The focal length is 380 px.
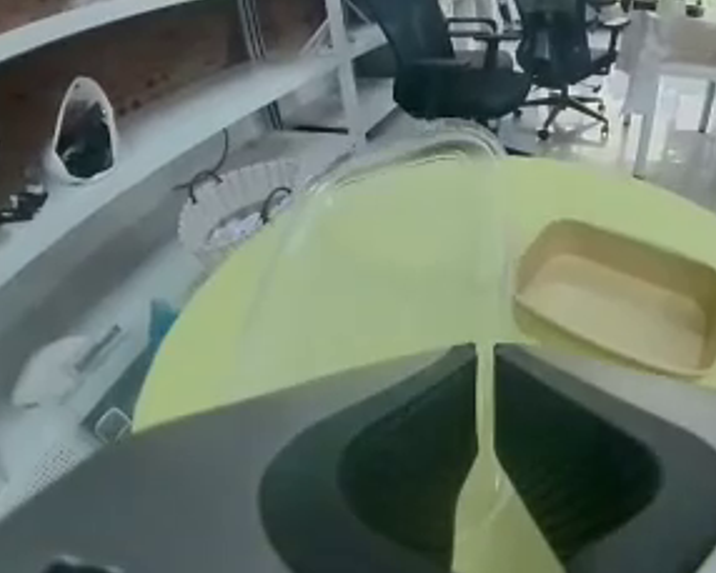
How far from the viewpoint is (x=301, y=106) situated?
243.5 cm

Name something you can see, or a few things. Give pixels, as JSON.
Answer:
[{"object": "yellow-green round table", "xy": [334, 289]}]

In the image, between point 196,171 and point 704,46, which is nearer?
point 704,46

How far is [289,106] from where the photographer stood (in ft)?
7.64

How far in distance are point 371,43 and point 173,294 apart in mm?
1617

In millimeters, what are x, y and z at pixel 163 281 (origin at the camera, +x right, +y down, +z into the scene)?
(-692, 8, 1398)

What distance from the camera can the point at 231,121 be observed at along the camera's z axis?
4.246ft

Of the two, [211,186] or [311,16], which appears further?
[311,16]

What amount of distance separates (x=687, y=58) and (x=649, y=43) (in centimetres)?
18.2

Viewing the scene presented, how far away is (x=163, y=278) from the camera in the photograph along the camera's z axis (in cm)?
140.7

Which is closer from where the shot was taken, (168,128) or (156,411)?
(156,411)

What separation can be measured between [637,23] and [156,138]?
6.707 feet

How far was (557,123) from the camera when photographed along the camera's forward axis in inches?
80.70

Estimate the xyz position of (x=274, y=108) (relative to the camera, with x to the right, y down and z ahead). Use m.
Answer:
(-0.555, -1.036, 2.188)

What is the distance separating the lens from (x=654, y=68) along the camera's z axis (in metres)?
1.06

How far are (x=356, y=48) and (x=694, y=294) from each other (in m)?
2.00

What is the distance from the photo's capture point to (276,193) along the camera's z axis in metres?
1.10

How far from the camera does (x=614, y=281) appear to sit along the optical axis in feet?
0.99
